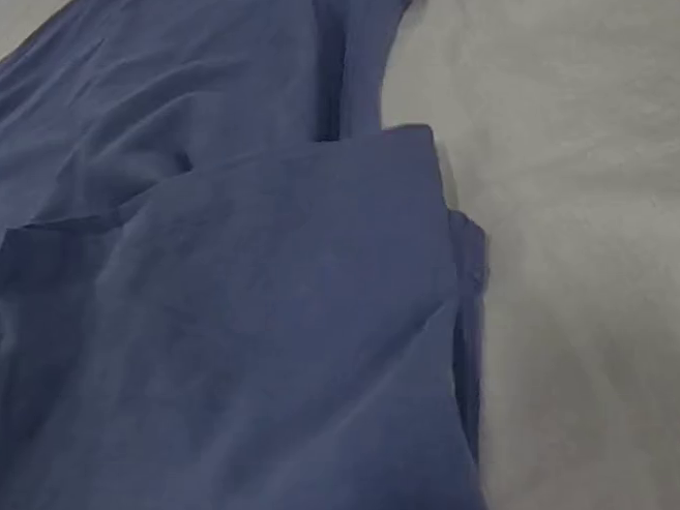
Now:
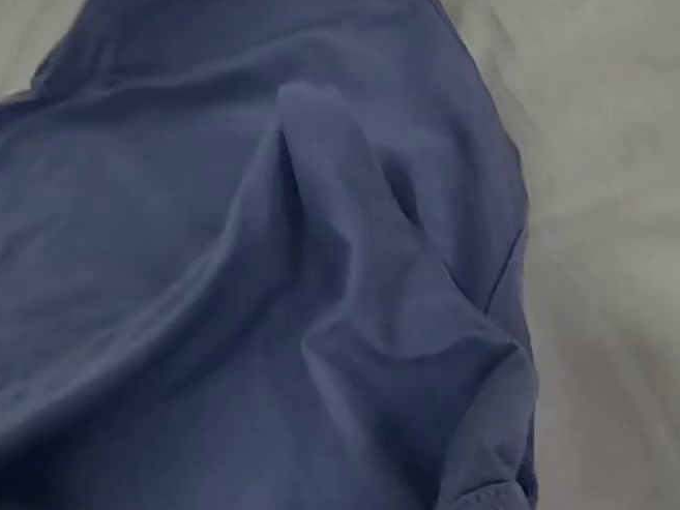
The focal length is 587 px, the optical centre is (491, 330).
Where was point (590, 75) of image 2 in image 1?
[545, 47]
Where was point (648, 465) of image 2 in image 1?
[582, 400]
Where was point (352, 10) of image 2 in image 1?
[326, 3]
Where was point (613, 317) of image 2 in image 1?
[553, 264]
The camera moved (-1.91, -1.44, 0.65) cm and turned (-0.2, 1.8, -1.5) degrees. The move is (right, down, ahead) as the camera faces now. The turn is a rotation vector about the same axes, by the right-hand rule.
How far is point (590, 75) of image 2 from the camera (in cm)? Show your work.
Same point in image 1: (545, 47)
Lens distortion: too large to triangulate
Depth by eye ≈ 19.9 cm
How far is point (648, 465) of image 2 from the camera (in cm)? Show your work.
Same point in image 1: (582, 400)
Lens distortion: small
With the camera's turn undone = (582, 400) rotated by (0.2, -1.8, 1.5) degrees = (561, 400)
Disparity in x = 561 − 648 = -87 px
Pixels from centre = 561 − 491 = 70 px
Depth = (focal length × move right − pixels from centre × move ahead) ÷ disparity = (587 × (-1.91) − 70 × 0.65) ÷ (-87) = (-1121.17 − 45.5) ÷ (-87) = -1166.67 ÷ (-87) = 13.4 cm
